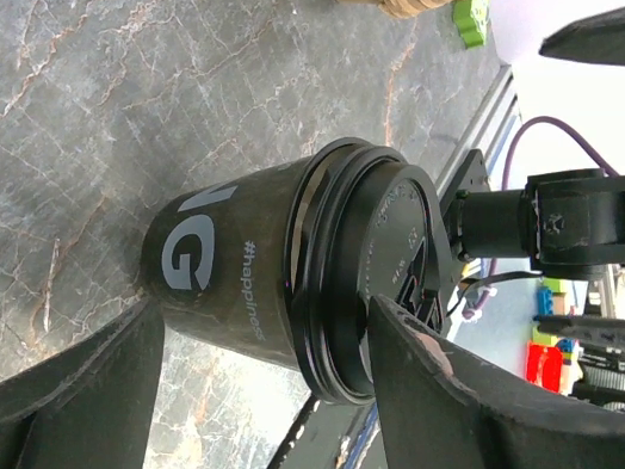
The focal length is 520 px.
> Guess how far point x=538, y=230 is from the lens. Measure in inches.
17.3 inches.
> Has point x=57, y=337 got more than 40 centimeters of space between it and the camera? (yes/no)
No.
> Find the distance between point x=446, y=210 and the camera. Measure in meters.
0.486 meters.
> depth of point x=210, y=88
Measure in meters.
0.253 meters.
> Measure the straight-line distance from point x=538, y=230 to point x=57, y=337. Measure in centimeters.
38.1 centimeters.
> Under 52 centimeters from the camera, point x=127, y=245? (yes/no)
Yes.
